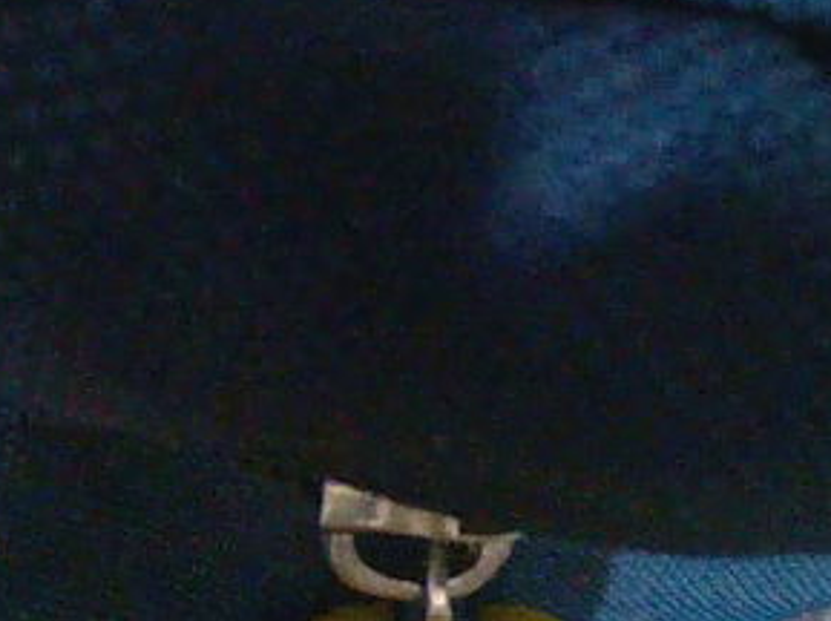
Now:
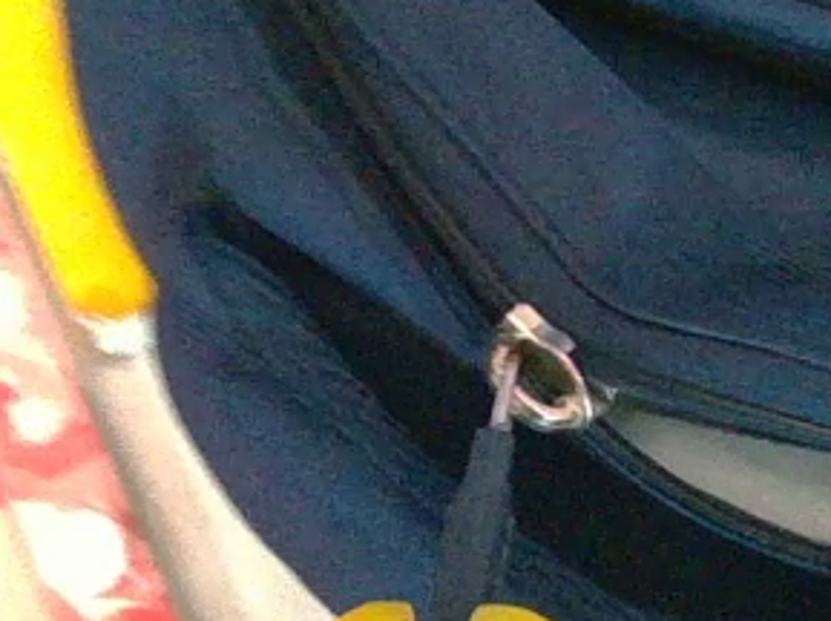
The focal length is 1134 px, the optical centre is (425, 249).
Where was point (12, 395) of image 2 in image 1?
out of view
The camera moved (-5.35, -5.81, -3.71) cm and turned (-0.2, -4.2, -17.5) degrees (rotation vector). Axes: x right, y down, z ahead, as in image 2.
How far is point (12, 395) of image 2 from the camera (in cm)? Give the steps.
Same point in image 1: out of view, so can't triangulate
Depth ≈ 18.5 cm
